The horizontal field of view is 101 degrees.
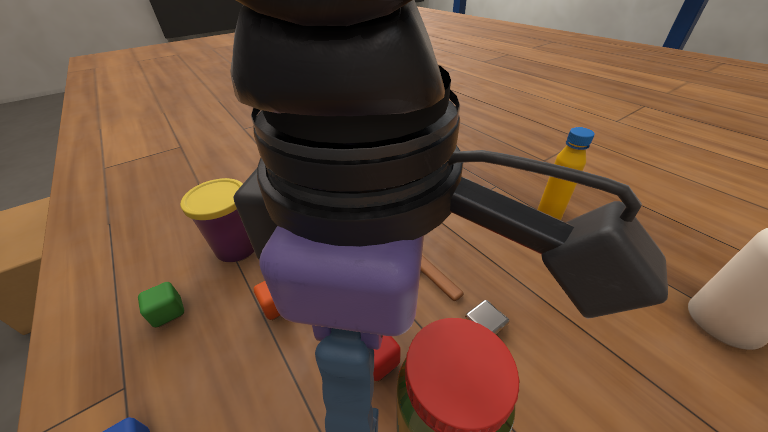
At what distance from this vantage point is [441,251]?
44.8 centimetres

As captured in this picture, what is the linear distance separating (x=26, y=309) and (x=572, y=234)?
70.46 inches

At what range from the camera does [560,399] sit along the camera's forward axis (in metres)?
0.301

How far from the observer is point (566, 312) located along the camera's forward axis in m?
0.370

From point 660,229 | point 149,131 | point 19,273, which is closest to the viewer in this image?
point 660,229

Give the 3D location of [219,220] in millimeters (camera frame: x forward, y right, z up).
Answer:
(390, -200, -5)

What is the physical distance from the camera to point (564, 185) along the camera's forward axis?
43.8cm

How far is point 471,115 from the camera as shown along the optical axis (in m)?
0.788

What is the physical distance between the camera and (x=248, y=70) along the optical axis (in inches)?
2.67

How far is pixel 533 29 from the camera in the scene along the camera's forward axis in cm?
149.1

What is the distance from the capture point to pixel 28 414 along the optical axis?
304 millimetres

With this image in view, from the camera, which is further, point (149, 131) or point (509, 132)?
point (149, 131)

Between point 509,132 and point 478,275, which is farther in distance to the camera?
point 509,132

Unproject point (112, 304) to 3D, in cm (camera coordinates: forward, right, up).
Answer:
(39.6, -33.5, -10.9)

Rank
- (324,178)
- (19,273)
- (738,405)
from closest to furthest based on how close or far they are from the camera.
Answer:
(324,178)
(738,405)
(19,273)

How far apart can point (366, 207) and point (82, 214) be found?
2.184 ft

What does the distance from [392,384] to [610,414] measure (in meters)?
0.199

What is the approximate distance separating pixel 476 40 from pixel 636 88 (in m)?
0.683

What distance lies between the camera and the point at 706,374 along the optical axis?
31.4cm

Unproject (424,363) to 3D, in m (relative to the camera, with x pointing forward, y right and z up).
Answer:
(0.199, 0.025, -0.092)

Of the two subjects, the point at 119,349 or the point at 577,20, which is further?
the point at 577,20

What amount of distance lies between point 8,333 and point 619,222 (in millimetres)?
1956

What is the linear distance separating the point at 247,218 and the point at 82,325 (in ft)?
1.364
